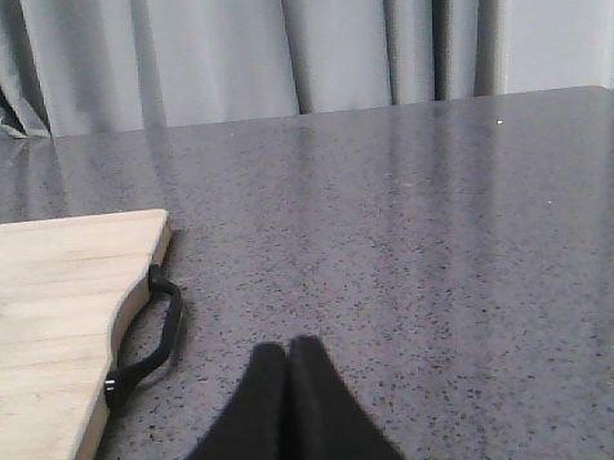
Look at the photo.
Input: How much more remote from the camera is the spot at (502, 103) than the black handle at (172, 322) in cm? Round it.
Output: 40 centimeters.
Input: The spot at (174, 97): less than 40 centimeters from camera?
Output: No.
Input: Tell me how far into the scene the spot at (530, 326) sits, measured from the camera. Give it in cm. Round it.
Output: 30 centimeters.
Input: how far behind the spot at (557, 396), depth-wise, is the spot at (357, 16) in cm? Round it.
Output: 45 centimeters.
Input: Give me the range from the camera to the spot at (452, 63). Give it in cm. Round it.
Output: 74 centimeters.
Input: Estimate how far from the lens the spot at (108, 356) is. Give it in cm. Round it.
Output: 27 centimeters.
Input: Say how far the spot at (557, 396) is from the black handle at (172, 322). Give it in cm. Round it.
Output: 17 centimeters.
